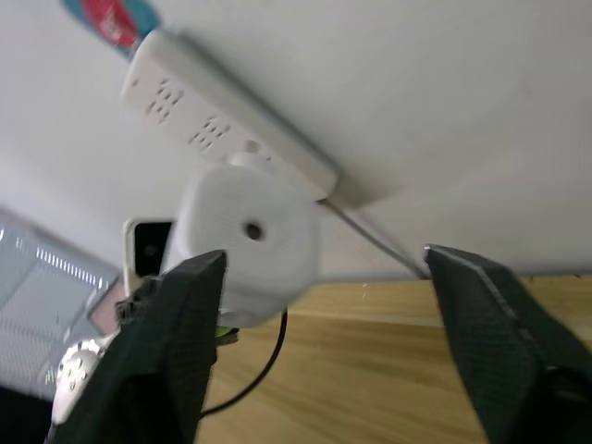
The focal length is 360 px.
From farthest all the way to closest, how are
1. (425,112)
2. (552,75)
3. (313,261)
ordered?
(425,112), (552,75), (313,261)

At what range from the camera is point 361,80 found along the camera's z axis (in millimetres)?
246

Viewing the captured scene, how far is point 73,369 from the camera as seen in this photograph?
0.30 meters

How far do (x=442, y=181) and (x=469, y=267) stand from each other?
23.4 centimetres

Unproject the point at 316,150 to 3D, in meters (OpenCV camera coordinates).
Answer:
(0.021, -0.062, 0.323)

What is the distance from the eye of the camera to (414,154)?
11.15 inches

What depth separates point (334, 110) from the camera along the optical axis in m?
0.28

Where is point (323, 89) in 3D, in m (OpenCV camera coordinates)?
(0.022, -0.096, 0.267)

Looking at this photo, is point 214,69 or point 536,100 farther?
point 214,69

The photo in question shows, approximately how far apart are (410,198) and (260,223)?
0.22 meters

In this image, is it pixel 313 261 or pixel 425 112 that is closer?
pixel 313 261

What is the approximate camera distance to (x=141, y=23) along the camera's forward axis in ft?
0.93

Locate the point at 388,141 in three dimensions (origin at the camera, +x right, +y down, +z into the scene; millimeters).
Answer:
(75, -61, 283)

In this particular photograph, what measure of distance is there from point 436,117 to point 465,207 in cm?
10.0

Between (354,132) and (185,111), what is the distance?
0.460 ft

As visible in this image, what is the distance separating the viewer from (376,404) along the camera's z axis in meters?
0.36

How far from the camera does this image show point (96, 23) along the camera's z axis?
0.30 m

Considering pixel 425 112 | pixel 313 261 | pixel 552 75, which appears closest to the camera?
pixel 313 261

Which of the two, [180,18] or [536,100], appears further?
[180,18]

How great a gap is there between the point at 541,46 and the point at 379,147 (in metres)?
0.13

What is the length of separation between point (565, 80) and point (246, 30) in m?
0.20

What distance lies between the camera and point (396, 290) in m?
0.43

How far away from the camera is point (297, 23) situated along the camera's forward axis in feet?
0.75
